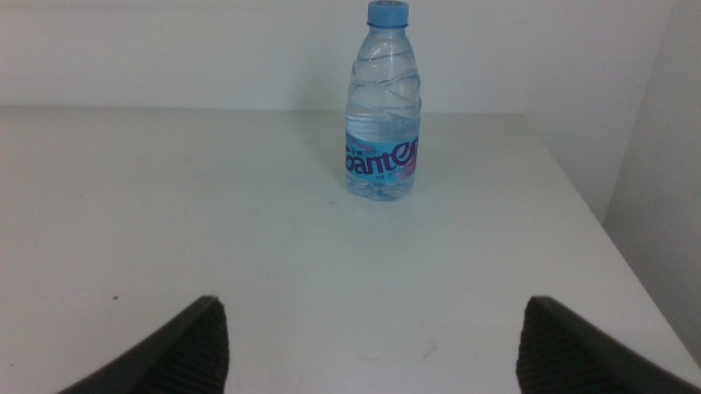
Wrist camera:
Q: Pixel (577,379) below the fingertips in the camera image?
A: Yes
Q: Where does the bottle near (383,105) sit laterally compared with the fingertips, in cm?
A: Right by 2.0 cm
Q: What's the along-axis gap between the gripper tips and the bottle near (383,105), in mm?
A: 310 mm
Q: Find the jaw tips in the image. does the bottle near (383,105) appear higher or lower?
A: Higher
